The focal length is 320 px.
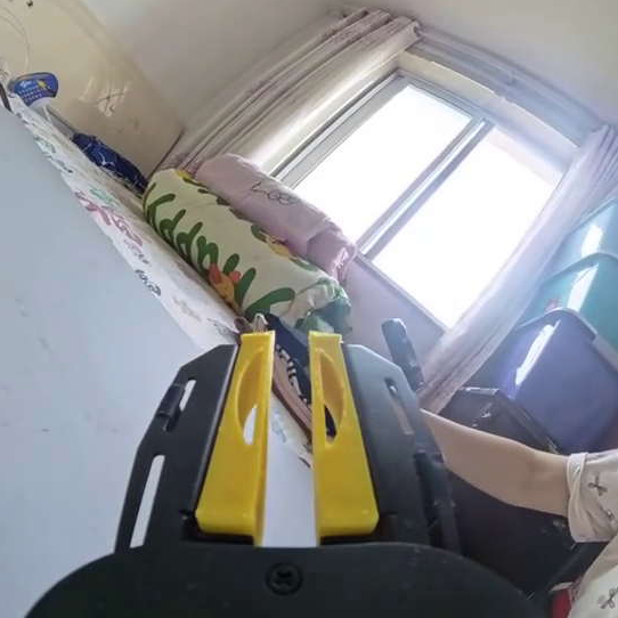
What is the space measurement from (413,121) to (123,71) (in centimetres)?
269.4

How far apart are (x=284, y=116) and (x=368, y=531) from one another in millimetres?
3010

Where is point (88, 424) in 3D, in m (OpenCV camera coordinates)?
(-0.176, 0.091, 0.208)

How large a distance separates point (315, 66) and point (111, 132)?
1974mm

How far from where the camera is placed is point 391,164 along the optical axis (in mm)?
2695

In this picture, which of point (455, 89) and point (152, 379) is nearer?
point (152, 379)

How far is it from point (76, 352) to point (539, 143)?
3.484 m

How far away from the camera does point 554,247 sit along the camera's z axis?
5.582 ft

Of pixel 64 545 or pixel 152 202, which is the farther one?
pixel 152 202

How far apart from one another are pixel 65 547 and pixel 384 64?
3835 millimetres

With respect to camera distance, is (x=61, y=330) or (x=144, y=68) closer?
(x=61, y=330)

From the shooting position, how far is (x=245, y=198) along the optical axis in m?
1.709

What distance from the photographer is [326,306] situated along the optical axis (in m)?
1.489

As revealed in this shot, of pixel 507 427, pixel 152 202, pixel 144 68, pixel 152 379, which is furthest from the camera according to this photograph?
pixel 144 68

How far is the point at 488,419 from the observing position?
3.462ft

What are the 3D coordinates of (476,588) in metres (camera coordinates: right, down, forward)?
(0.031, 0.050, 0.039)

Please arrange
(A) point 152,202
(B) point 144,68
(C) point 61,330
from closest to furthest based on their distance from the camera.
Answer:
(C) point 61,330 < (A) point 152,202 < (B) point 144,68

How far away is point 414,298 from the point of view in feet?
6.895

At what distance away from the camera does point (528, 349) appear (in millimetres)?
1307

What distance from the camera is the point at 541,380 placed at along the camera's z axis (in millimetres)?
1088

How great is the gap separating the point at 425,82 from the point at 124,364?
12.491ft

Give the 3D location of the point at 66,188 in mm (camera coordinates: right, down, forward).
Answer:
(-662, -344, 694)

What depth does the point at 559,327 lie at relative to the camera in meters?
1.109
